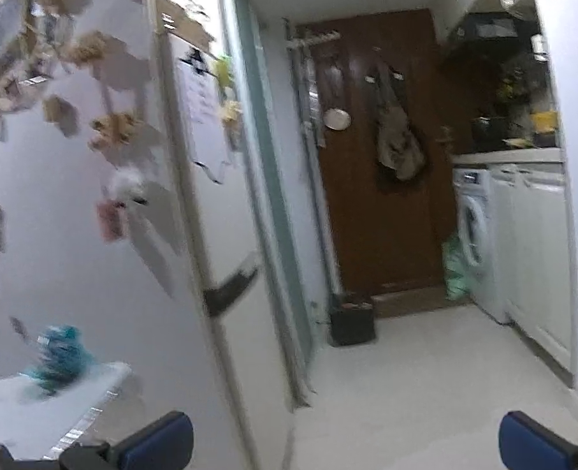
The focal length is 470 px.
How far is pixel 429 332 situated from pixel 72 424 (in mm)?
2342

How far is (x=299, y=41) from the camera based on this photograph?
9.344ft

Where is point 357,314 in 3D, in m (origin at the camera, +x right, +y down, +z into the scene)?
(0.369, 0.428, 2.540)

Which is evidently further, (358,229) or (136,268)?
(358,229)

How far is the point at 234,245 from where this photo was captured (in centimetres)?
139.7

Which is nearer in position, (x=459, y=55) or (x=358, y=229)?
(x=459, y=55)

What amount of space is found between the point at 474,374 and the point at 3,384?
72.29 inches

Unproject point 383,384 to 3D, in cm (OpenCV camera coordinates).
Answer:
(41.3, 65.7, 198.9)

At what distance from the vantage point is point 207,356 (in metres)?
1.16

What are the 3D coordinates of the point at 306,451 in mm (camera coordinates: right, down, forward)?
(51, 778, 1591)

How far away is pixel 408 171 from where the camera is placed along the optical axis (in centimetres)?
308.4

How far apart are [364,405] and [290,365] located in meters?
0.35

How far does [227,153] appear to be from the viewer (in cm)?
144.5

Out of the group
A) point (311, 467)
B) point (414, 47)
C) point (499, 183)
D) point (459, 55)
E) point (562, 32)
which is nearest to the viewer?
point (562, 32)

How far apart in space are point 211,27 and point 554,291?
156.6 cm

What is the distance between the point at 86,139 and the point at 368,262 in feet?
7.78

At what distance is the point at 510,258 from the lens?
2082 mm

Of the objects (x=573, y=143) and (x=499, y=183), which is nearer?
(x=573, y=143)

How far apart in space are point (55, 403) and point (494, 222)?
2.19 m

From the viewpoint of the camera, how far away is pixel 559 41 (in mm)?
1159

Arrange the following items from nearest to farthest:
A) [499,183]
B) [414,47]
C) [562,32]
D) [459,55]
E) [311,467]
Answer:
[562,32] → [311,467] → [499,183] → [459,55] → [414,47]

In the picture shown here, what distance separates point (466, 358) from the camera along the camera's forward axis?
2.07 m

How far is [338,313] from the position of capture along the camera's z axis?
2.56m
